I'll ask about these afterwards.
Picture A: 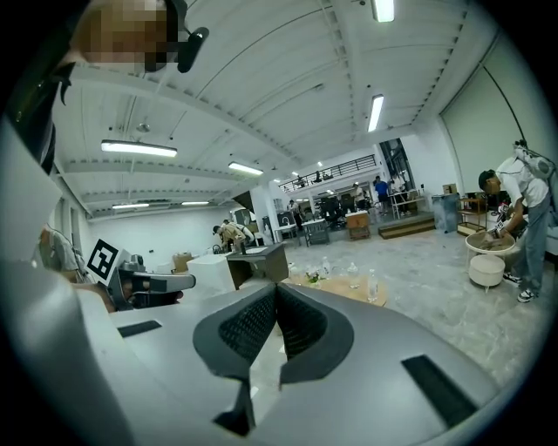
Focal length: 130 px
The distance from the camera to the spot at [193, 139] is 191 cm.
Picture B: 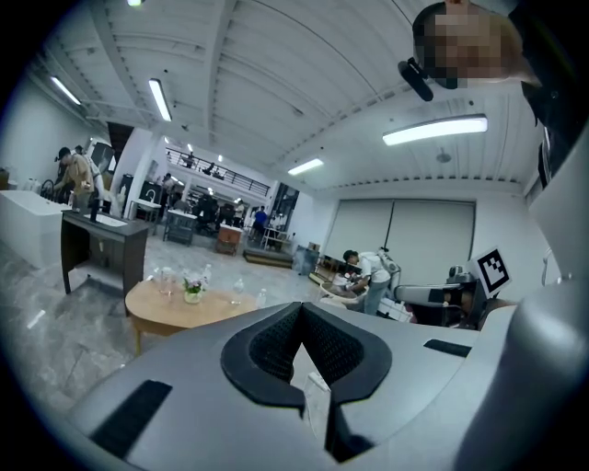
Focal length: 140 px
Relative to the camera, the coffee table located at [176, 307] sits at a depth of 65 cm.
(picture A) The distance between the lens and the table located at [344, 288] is 92 cm.
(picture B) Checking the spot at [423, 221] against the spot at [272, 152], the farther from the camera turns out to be the spot at [272, 152].
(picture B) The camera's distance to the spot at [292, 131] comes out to 217 cm.
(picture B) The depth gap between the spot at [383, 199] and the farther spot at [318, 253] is 101 cm.
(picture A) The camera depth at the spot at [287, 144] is 296 cm.
